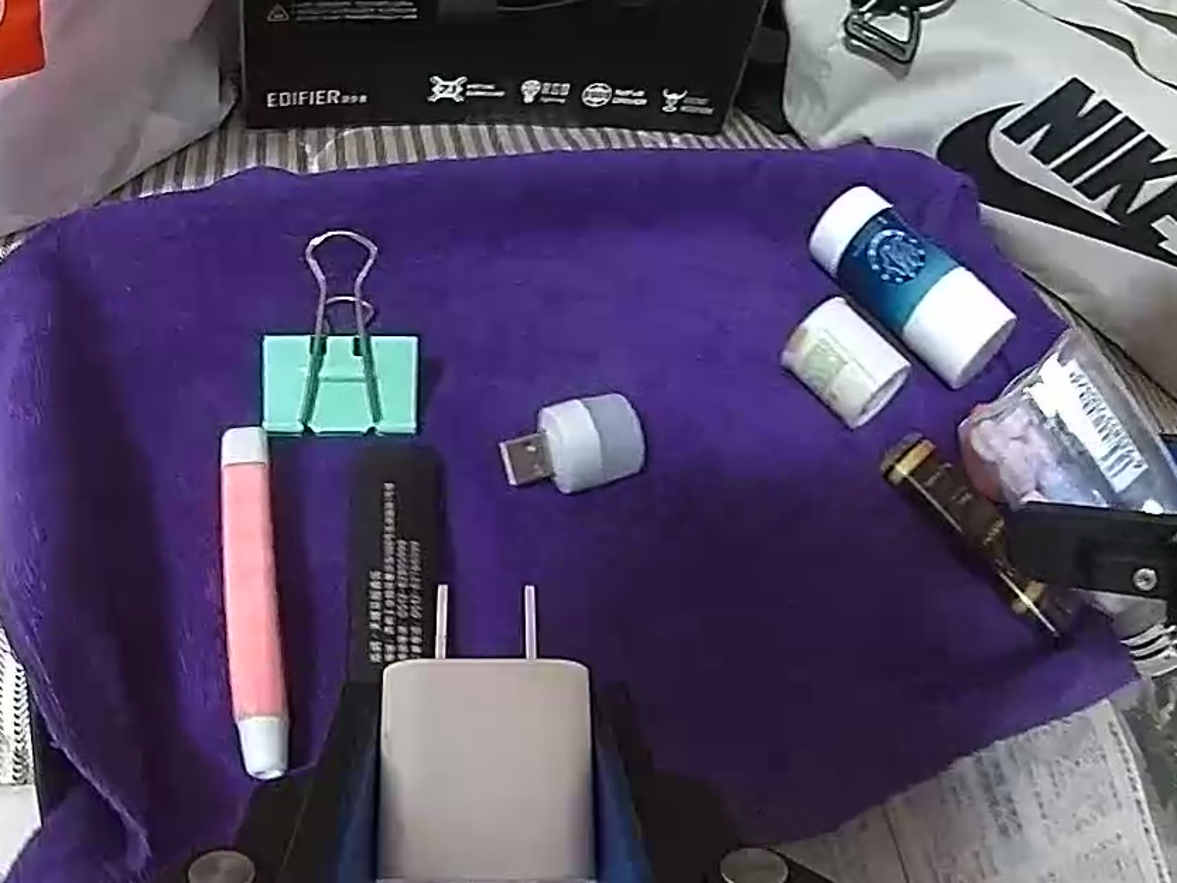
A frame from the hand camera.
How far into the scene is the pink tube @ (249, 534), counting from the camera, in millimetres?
Approximately 196 millimetres

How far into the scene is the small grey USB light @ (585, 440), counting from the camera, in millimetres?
Approximately 216 millimetres

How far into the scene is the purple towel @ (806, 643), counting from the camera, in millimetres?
Approximately 214 millimetres

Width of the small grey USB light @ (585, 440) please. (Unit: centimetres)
Approximately 2.3 centimetres

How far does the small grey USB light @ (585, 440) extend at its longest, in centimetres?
Approximately 3.7 centimetres

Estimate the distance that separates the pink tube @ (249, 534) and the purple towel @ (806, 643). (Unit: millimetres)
Approximately 143 millimetres

